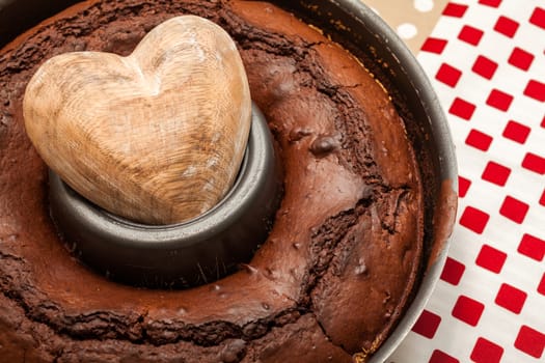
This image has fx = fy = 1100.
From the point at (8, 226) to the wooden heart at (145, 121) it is 10 centimeters.
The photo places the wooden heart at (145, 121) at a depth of 47 centimeters.
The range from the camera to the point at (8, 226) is 51 centimeters.
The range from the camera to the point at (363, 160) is 53 centimeters.
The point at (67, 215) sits 50 centimeters from the camera.
